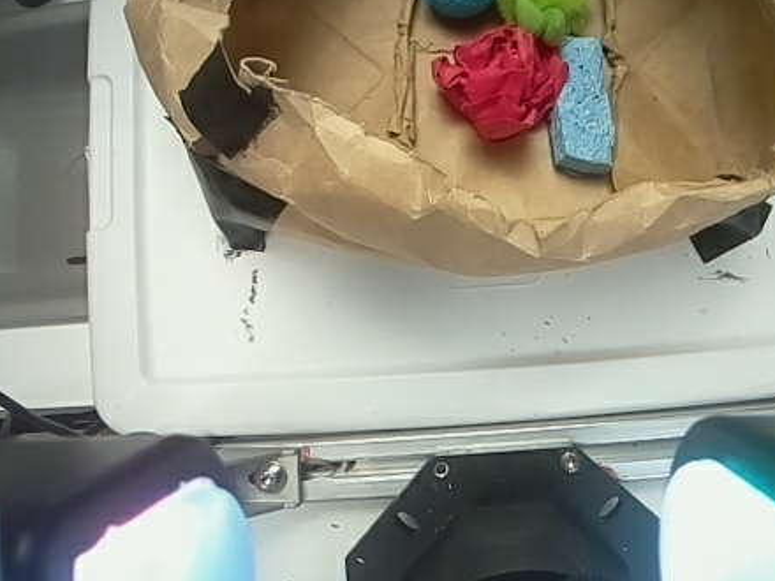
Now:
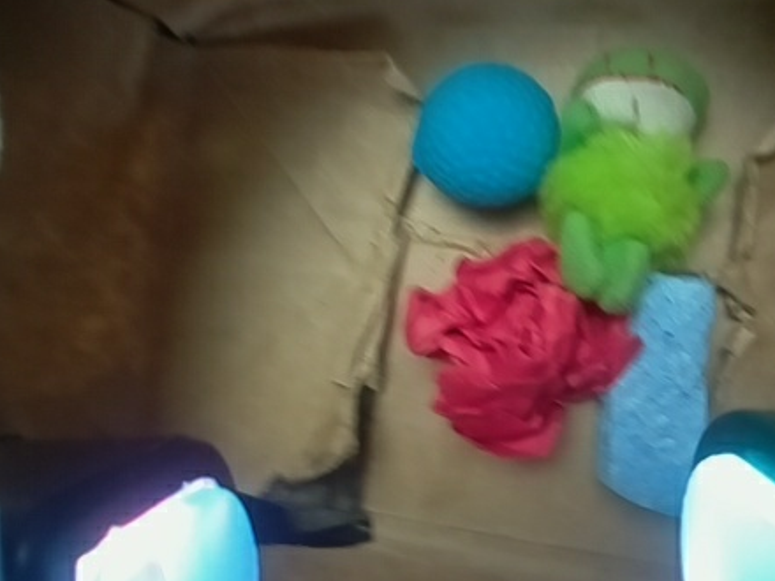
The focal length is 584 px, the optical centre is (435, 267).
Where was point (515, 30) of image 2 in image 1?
out of view
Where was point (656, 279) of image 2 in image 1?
[568, 39]
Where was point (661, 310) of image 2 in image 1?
[575, 54]
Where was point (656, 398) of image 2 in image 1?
[581, 101]
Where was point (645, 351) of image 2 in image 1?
[570, 75]
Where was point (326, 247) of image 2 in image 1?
[362, 63]
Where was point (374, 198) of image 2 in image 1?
[391, 26]
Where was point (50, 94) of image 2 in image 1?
out of view
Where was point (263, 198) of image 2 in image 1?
[311, 39]
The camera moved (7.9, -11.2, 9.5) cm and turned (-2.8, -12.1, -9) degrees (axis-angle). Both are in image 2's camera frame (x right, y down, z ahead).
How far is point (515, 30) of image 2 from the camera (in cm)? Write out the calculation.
Match in image 1: out of view, so can't triangulate
Depth by eye ≈ 18.4 cm
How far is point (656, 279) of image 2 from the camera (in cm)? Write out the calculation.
Match in image 1: (568, 39)
Lens distortion: small
With the camera's turn undone = (568, 39) rotated by (2.8, 12.1, 9) degrees = (752, 21)
Disparity in y = 21 − 279 = -258 px
Pixels from centre = 21 − 267 = -246 px
Depth = (focal length × move down − pixels from centre × move ahead) / disparity = (584 × (-11.2) − (-246) × 9.5) / (-258) = (-6540.8 − (-2337)) / (-258) = -4203.8 / (-258) = 16.3 cm
